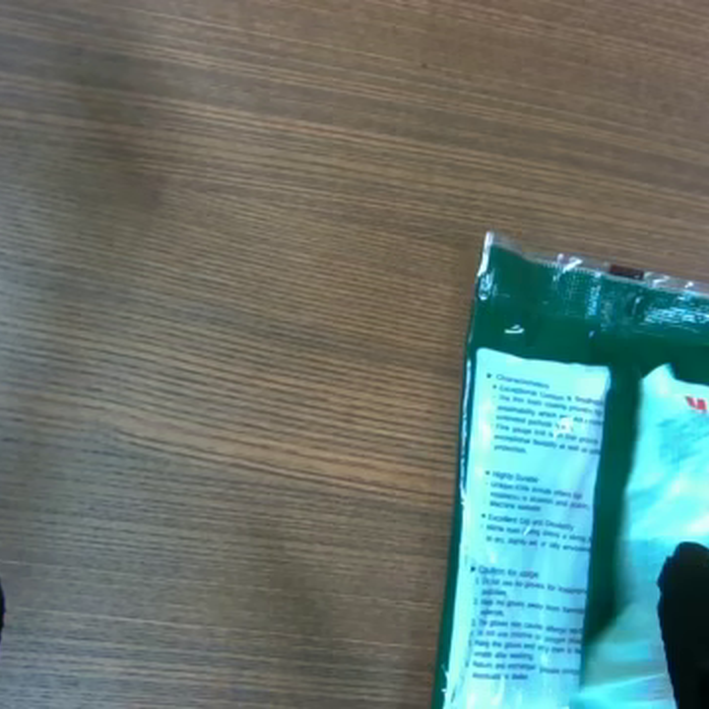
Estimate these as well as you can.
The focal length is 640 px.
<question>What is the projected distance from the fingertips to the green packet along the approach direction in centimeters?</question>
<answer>Counting only the direction the gripper points, the green packet is ahead of the jaw tips by 15.6cm.</answer>
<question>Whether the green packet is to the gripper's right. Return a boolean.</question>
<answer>true</answer>
